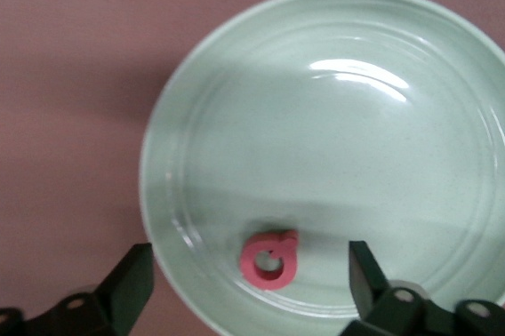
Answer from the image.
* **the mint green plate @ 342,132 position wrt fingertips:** 1.9 inches to the right, 2.1 inches up, 0.9 inches forward
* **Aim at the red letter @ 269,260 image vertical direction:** Down
